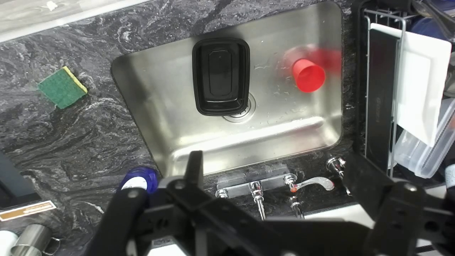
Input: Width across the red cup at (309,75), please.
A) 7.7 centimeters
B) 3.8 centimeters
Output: A
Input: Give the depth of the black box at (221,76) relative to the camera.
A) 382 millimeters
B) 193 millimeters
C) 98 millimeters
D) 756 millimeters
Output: D
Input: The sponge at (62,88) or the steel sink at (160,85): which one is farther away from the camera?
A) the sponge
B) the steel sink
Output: B
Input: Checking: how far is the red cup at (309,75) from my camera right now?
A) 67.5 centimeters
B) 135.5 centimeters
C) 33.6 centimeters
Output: A
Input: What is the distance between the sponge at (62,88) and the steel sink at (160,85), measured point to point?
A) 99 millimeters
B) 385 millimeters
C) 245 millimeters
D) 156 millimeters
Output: C
